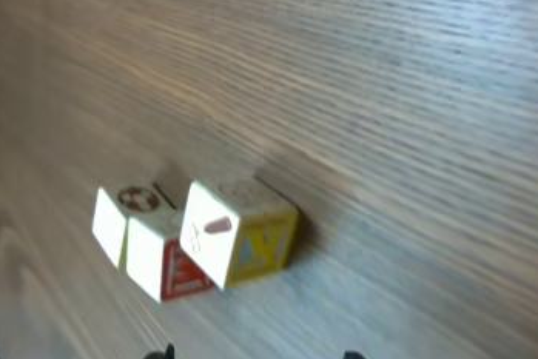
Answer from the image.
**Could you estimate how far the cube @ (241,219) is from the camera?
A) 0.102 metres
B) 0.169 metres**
B

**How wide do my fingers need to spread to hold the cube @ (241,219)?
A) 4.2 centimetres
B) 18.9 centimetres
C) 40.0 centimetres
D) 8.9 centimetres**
A

